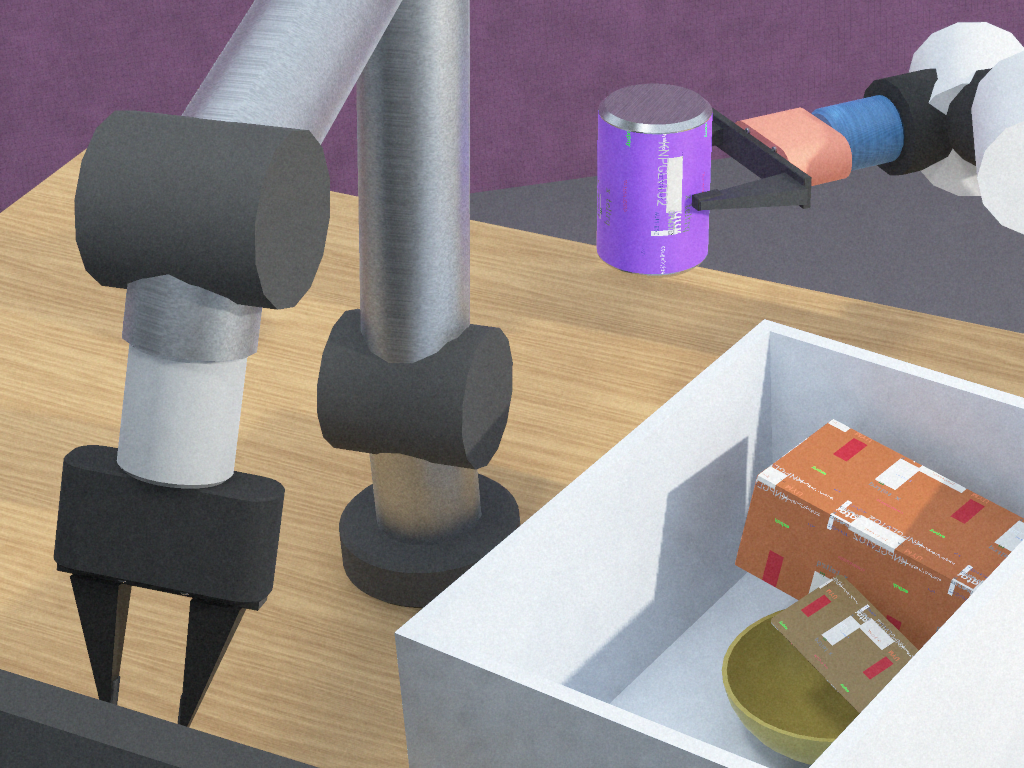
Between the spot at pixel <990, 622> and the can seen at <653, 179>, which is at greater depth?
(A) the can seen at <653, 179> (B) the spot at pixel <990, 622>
(A) the can seen at <653, 179>
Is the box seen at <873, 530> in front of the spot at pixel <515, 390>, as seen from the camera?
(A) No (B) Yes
(B) Yes
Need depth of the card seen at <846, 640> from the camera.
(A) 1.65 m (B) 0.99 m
(A) 1.65 m
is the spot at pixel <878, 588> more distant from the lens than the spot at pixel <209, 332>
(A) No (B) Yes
(B) Yes
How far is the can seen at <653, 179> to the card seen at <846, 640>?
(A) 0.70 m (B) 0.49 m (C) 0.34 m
(C) 0.34 m
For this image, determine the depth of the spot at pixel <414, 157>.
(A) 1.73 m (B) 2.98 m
(A) 1.73 m
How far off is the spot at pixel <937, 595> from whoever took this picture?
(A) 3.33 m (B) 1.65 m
(B) 1.65 m
